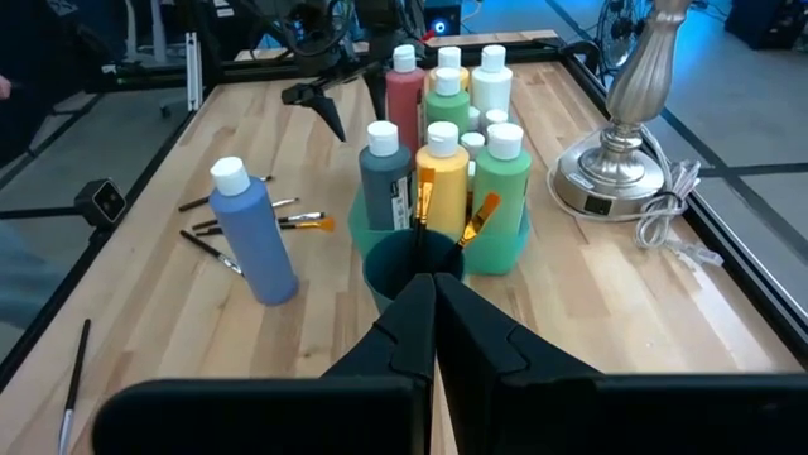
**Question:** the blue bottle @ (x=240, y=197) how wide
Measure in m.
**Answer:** 0.045 meters

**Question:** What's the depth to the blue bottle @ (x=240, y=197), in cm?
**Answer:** 34.5 centimeters

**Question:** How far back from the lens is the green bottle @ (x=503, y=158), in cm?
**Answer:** 35.5 centimeters

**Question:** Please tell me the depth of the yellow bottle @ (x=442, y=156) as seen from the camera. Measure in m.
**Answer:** 0.364 meters

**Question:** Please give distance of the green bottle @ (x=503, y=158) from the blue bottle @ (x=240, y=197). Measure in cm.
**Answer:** 22.7 centimeters

